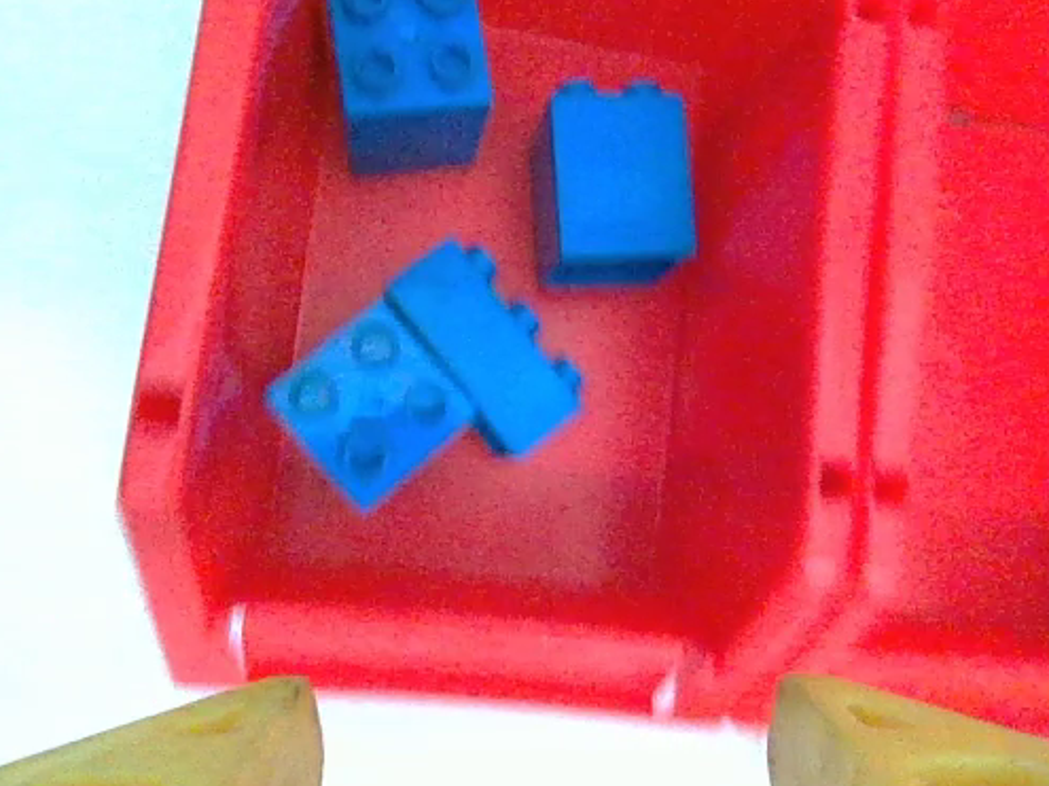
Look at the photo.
- To get the blue block at (611, 151) over to the studded blue lego at (410, 49), would it have to go right or left in the image?
= left
- Toward which side of the frame must the blue block at (611, 151) be moved to get to the red tray at (891, 448)? Say left or right.
= right
- is the blue block at (611, 151) more than 2 cm across
Write 1 for yes and 0 for no.
= 1
- With the red tray at (891, 448) as the fixed target, is the studded blue lego at (410, 49) moved down or up in the image?
= down
